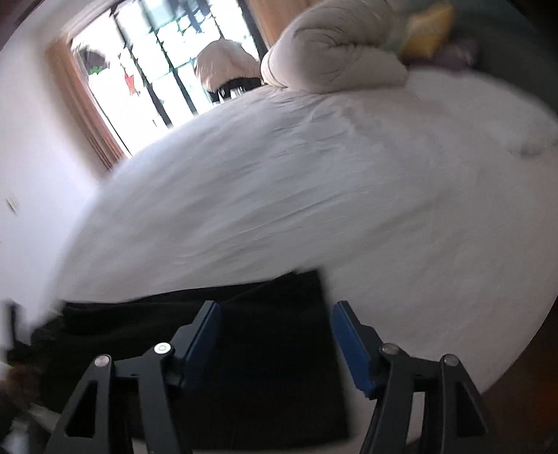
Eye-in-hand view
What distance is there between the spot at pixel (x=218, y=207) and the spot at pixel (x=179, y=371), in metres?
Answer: Around 0.341 m
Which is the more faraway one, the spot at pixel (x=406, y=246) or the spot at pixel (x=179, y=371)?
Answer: The spot at pixel (x=406, y=246)
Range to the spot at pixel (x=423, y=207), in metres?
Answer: Around 0.270 m
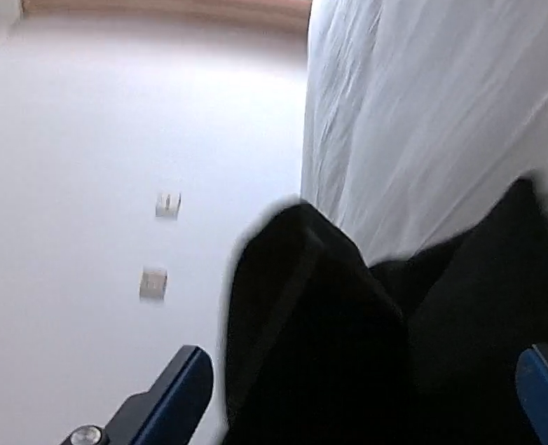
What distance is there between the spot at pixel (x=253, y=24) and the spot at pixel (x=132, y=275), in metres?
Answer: Around 1.689 m
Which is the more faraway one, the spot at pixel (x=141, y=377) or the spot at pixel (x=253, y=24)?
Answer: The spot at pixel (x=253, y=24)
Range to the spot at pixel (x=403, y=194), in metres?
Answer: Around 0.369 m
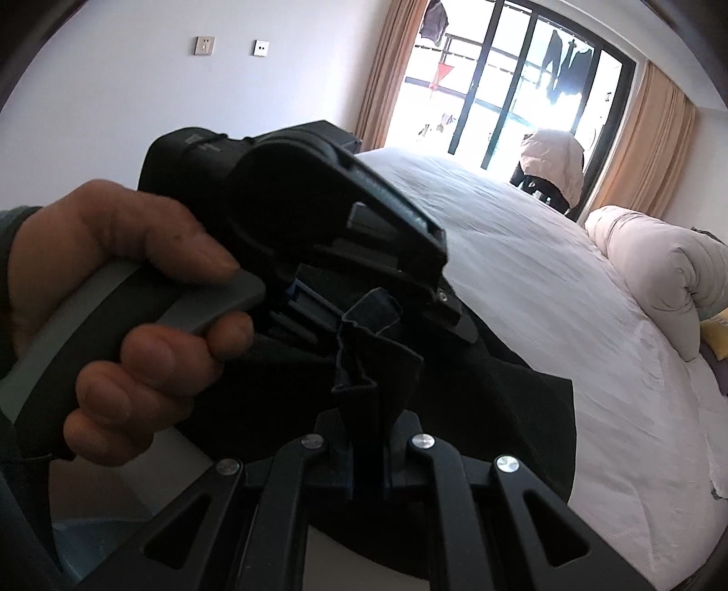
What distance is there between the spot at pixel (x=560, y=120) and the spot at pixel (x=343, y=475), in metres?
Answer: Around 3.076 m
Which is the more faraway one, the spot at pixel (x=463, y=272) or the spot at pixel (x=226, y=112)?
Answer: The spot at pixel (x=226, y=112)
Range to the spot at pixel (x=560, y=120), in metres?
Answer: Around 1.655 m
